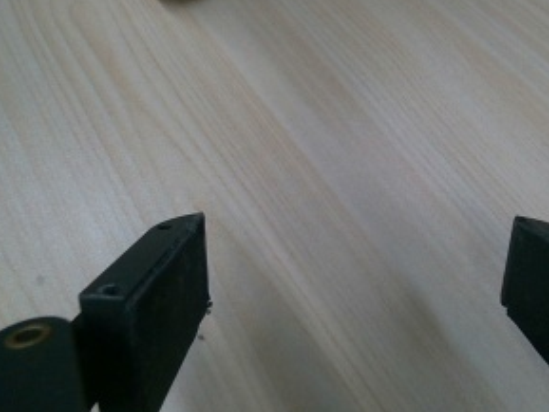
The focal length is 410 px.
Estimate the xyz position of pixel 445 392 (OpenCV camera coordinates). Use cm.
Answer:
(5.0, 5.4, 11.6)

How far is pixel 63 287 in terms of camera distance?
0.13 m

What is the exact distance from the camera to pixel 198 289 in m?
0.09

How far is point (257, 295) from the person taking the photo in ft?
0.42

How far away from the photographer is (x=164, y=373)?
77mm

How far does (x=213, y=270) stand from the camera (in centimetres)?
13.3

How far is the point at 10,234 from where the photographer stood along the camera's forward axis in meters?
0.14

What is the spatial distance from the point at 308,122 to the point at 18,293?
108mm

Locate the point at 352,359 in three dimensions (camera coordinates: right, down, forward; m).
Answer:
(0.023, 0.046, 0.121)

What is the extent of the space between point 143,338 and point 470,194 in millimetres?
113

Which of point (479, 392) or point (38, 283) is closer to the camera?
point (479, 392)

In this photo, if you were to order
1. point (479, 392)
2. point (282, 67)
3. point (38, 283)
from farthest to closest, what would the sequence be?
point (282, 67) > point (38, 283) > point (479, 392)

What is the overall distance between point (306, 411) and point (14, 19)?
0.18 m

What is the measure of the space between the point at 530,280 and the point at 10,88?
18.0 centimetres

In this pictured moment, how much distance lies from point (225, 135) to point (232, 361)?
76 millimetres

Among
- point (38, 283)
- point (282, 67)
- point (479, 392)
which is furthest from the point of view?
point (282, 67)

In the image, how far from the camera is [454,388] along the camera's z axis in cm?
11.6

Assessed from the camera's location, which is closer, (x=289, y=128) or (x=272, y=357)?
(x=272, y=357)

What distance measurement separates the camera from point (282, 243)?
134 mm

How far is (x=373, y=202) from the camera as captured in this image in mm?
137

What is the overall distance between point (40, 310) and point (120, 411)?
77 millimetres

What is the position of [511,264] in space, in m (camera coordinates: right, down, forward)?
(0.053, 0.013, 0.087)

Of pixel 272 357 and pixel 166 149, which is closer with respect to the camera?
pixel 272 357
